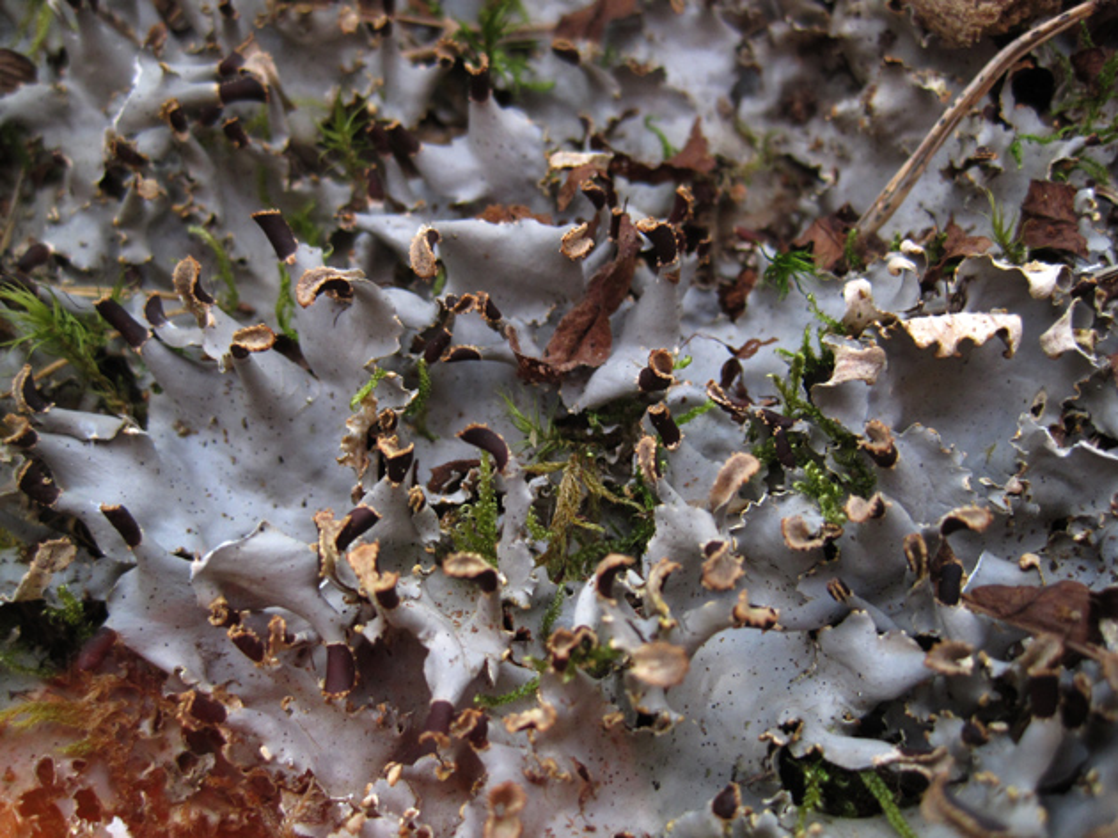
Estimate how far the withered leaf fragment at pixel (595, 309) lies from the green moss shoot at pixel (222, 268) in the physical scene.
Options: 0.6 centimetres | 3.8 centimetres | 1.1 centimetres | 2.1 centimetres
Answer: 3.8 centimetres
